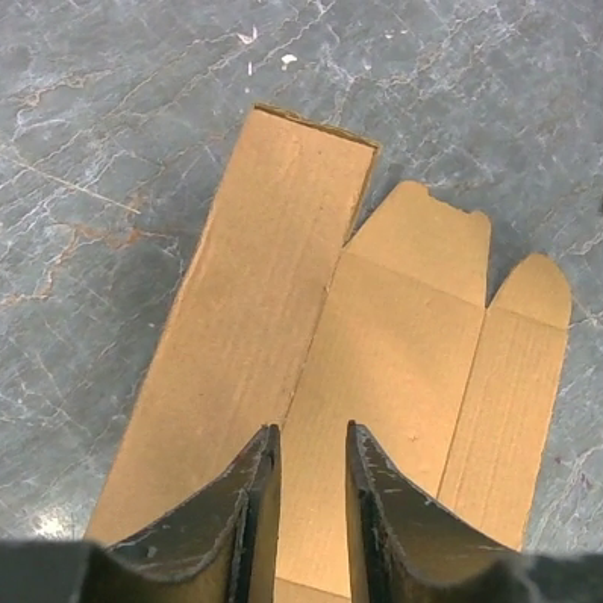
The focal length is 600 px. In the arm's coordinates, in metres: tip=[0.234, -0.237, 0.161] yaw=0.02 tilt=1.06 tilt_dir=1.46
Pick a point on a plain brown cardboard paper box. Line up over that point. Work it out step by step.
Plain brown cardboard paper box: at (409, 356)
Spot straight below the gripper: (244, 458)
Offset right in the image ~ 0.087 m
Offset up in the image ~ 0.054 m
Image right, in the arm's axes = (cos(yaw), sin(yaw)) = (cos(0.02), sin(0.02)) = (1.000, 0.020)
Image up, in the arm's axes = (-sin(yaw), cos(yaw)) = (-0.020, 1.000)
Move = offset right * image right + offset up * image up = 0.087 * (1.000, 0.020) + 0.054 * (-0.020, 1.000) = (0.086, 0.056) m
New position = tip + move = (0.234, -0.237) + (0.086, 0.056) = (0.320, -0.181) m
Distance to move = sqrt(0.086**2 + 0.056**2) = 0.103 m
Lined up to begin with (within 0.02 m)? 0.103 >= 0.02, so no
